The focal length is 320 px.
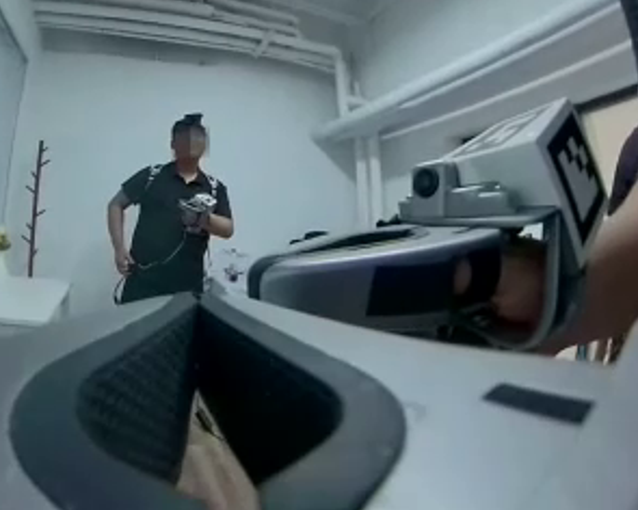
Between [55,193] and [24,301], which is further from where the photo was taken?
[55,193]

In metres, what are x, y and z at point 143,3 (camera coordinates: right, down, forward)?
(-1.241, -1.900, 1.721)

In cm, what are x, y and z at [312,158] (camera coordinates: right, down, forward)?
(-3.6, -97.0, 334.9)

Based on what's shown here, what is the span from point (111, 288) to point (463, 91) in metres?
3.125

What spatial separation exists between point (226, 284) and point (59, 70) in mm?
2344

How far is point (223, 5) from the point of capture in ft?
7.087

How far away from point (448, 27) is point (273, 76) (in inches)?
67.72

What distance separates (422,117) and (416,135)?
10.31 inches

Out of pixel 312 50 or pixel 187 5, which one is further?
pixel 312 50

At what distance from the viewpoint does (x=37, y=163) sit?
1817 millimetres

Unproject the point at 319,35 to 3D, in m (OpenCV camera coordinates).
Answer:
(0.146, -2.240, 2.990)

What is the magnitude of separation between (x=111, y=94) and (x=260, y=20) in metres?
1.536

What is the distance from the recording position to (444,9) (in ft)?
7.684

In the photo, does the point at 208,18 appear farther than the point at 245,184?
No

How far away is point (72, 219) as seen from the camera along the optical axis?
6.909ft

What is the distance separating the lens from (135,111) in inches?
89.24

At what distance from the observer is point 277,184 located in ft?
10.328

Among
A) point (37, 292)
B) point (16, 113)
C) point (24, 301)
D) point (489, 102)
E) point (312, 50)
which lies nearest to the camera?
point (24, 301)

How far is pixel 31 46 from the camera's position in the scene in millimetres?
1483

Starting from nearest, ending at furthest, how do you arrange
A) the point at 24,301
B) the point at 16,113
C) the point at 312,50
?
1. the point at 24,301
2. the point at 16,113
3. the point at 312,50

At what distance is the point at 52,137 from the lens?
1.884m

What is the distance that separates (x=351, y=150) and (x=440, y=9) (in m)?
1.704

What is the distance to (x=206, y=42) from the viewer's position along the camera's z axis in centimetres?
228.0
